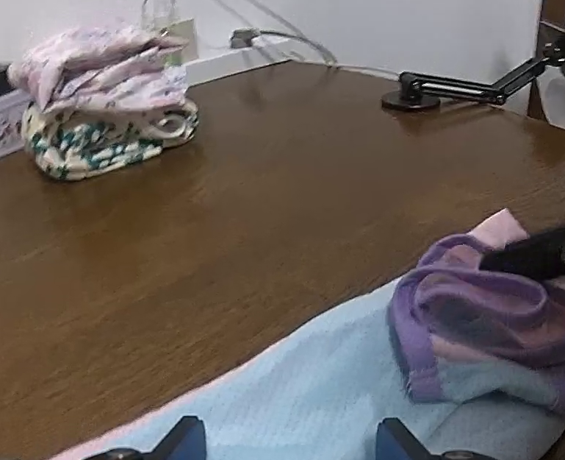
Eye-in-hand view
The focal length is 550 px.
Guess how far pixel x=116, y=96 is from the lens. Give it in cm. -> 41.9 centimetres
Not the pixel distance, the real one: how far is pixel x=116, y=96 from the blue garment located at x=293, y=431 in cm? -> 33.4 centimetres
Pixel x=106, y=281 or pixel x=355, y=454, farther from camera? -> Pixel x=106, y=281
What distance separates the blue garment located at x=293, y=431 from the camera in cm? -> 16.8 centimetres
